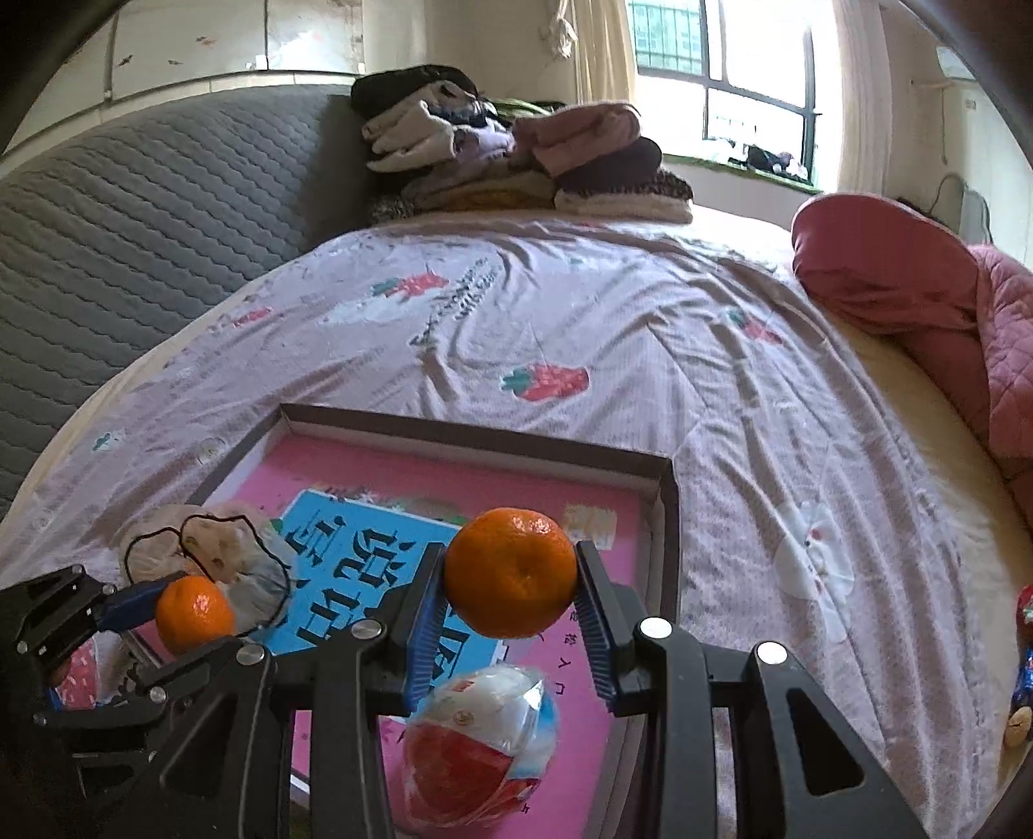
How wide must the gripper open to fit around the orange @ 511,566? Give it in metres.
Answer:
approx. 0.037 metres
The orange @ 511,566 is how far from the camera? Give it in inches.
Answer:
approx. 3.9 inches
